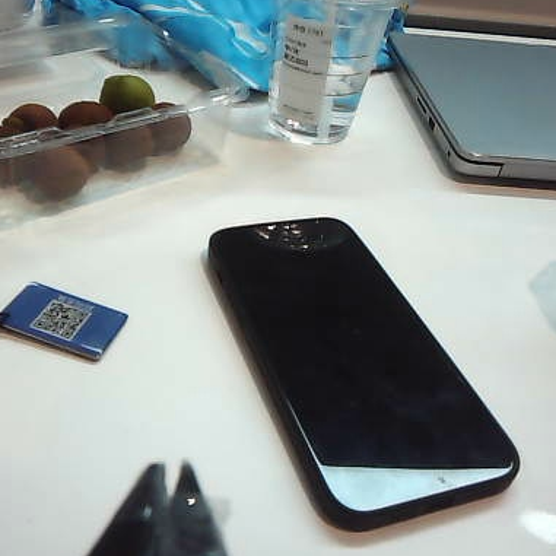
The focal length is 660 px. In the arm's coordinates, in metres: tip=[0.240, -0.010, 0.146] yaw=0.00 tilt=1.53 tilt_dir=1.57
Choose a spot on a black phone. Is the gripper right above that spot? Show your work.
Black phone: pixel (356, 362)
Where the gripper would land: below the picture
Error right in the picture ≈ 0.067 m
Error up in the picture ≈ 0.147 m
Picture right, in the arm's axes = (cos(yaw), sin(yaw)) = (cos(0.00), sin(0.00)) = (1.000, 0.000)
Picture up, in the arm's axes = (-sin(yaw), cos(yaw)) = (0.000, 1.000)
Move = error right × picture right + error up × picture up = 0.067 × (1.000, 0.000) + 0.147 × (0.000, 1.000) = (0.067, 0.147) m
New position = tip + move = (0.240, -0.010) + (0.067, 0.147) = (0.307, 0.137) m
Length of the move = √(0.067² + 0.147²) = 0.162 m
Lined up (within 0.02 m)? 0.162 ≥ 0.02, so no
